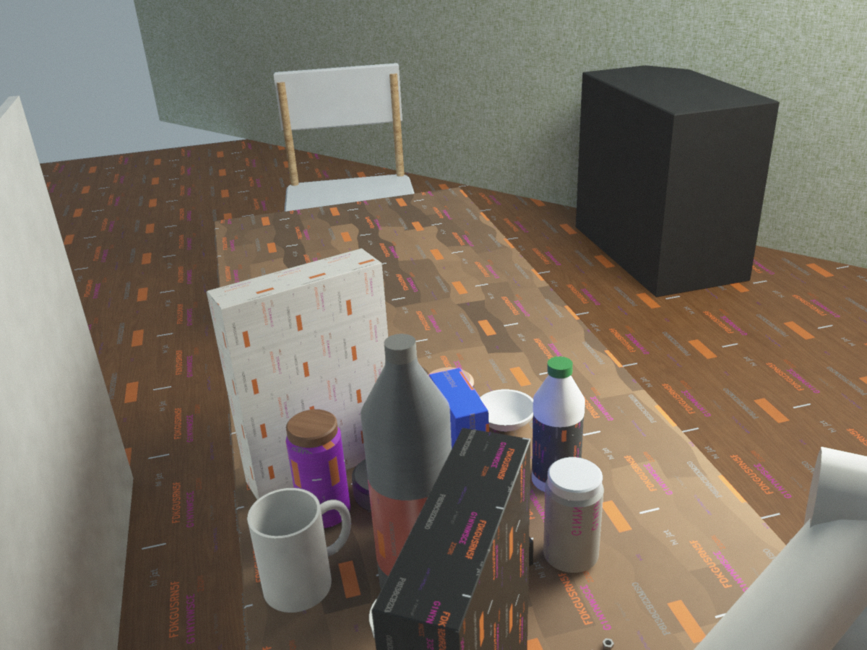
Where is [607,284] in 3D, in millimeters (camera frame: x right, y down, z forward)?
(670, -154, 3060)

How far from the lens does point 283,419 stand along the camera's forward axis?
0.983m

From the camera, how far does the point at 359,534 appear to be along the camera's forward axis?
0.965 m

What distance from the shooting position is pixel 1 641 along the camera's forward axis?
1080mm

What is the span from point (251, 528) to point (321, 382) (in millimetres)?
220

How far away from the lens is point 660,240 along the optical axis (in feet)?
9.342

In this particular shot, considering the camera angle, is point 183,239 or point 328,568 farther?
point 183,239

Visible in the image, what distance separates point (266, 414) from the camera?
0.967 metres

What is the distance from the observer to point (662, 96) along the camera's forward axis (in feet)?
9.272

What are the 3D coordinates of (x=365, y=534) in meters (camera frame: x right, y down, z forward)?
(-0.083, 0.253, 0.965)

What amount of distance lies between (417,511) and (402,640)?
11.46 inches

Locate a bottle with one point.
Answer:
(556, 419)

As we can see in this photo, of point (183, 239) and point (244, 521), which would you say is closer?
point (244, 521)

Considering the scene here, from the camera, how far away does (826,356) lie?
2552 millimetres

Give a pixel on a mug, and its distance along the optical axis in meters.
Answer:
(298, 553), 0.829 meters

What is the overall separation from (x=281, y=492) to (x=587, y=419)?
0.475 m

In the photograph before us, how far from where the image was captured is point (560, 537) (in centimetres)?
87.0

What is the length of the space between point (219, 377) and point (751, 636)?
225.3cm
